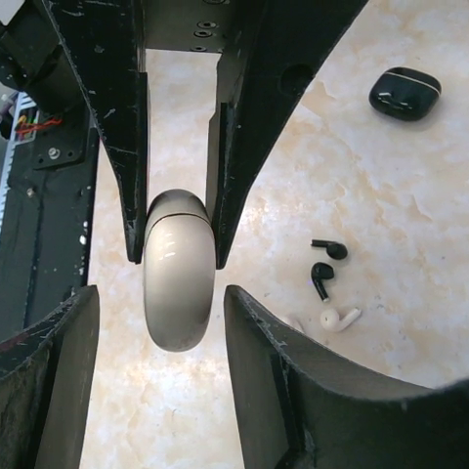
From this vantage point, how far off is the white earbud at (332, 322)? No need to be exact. about 33 centimetres
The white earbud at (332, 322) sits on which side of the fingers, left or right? right
